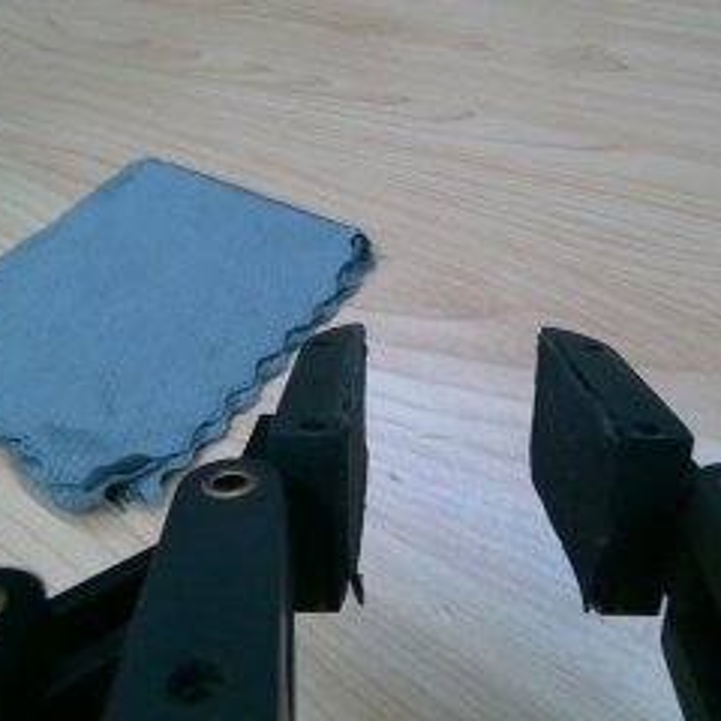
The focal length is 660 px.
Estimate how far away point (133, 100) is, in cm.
32.8
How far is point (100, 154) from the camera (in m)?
0.30
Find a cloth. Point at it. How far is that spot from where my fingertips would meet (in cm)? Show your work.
Where the fingertips would meet: at (450, 398), depth ≈ 11.2 cm
Cloth: at (118, 334), depth ≈ 21.7 cm
Ahead = object depth - fingertip depth = 21.7 - 11.2 = 10.5 cm
Right of the fingertips ≈ -10.2 cm
Down from the fingertips ≈ -1.5 cm
Total distance = √(ahead² + right² + down²) = √(10.5² + (-10.2)² + (-1.5)²) = 14.7 cm
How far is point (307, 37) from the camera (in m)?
0.35
